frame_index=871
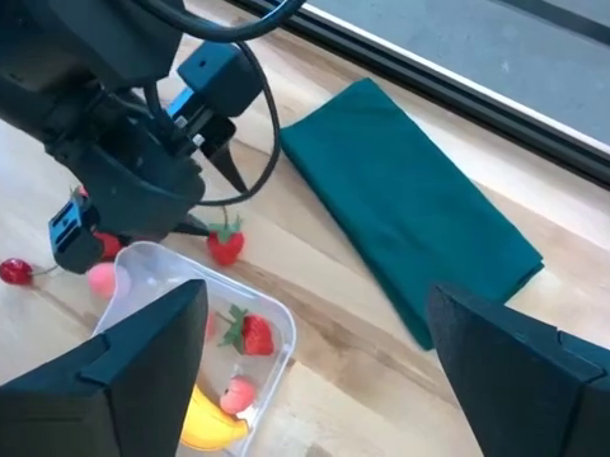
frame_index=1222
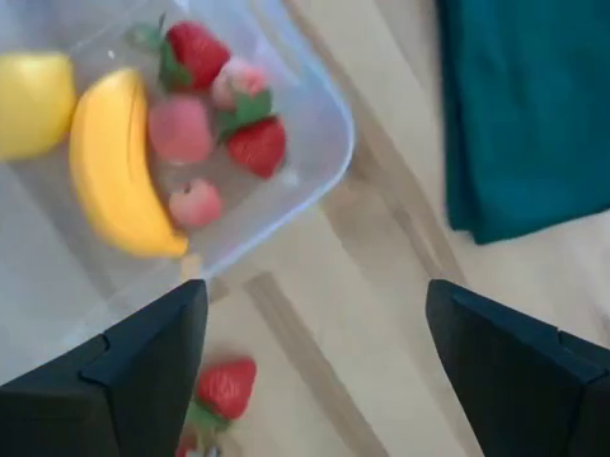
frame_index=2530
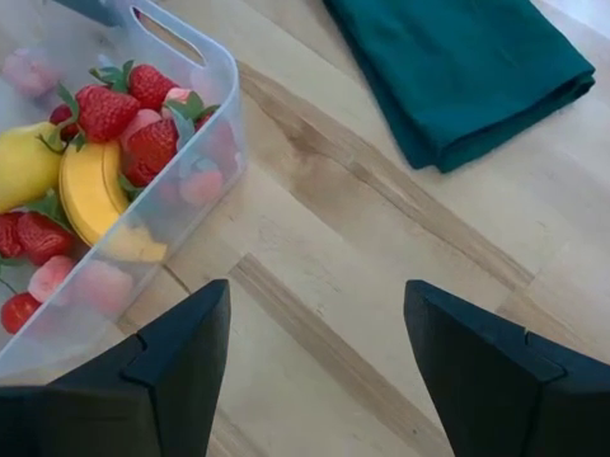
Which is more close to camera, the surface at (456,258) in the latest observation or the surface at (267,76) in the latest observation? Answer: The surface at (456,258) in the latest observation is nearer the lens.
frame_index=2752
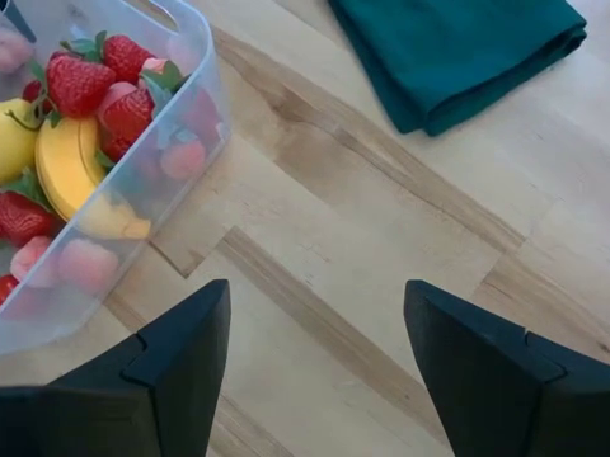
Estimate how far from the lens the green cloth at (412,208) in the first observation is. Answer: The green cloth at (412,208) in the first observation sits about 36.9 centimeters away.
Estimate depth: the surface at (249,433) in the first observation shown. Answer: The depth is 32.4 centimeters.
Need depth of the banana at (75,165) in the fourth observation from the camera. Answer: Its depth is about 22.6 centimeters.
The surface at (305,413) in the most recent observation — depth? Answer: The surface at (305,413) in the most recent observation sits about 22.3 centimeters away.
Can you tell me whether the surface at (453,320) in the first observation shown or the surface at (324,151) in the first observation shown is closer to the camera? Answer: The surface at (453,320) in the first observation shown is closest.
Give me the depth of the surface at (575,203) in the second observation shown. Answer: 25.4 centimeters.
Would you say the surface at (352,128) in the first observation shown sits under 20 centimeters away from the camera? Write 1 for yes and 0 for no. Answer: 0
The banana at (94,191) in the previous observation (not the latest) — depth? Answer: Estimated at 23.3 centimeters.
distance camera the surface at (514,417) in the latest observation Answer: Looks like 6.7 centimeters.
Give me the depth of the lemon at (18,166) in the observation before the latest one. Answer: Looks like 23.6 centimeters.
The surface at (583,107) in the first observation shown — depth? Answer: The surface at (583,107) in the first observation shown sits about 134.3 centimeters away.
